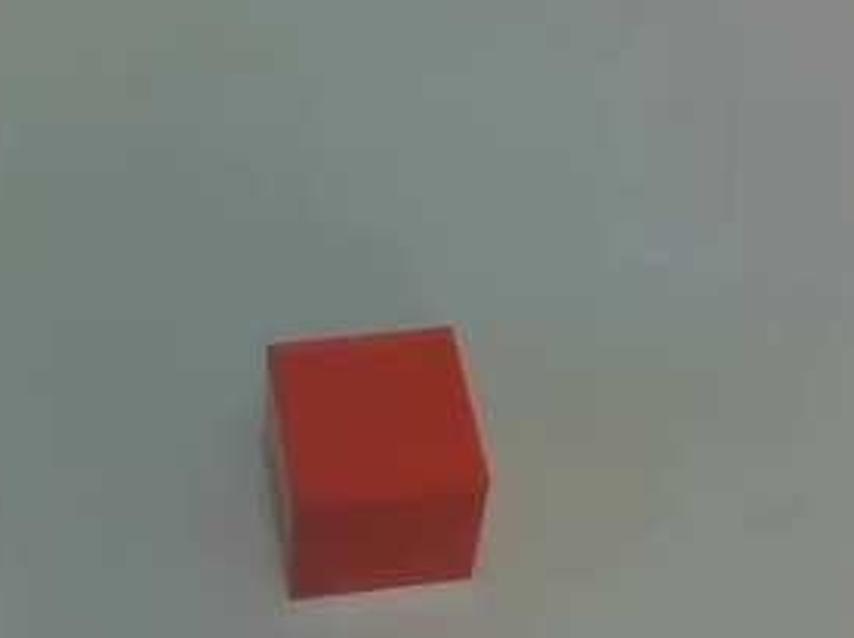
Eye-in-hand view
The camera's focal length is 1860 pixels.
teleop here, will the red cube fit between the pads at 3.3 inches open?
yep
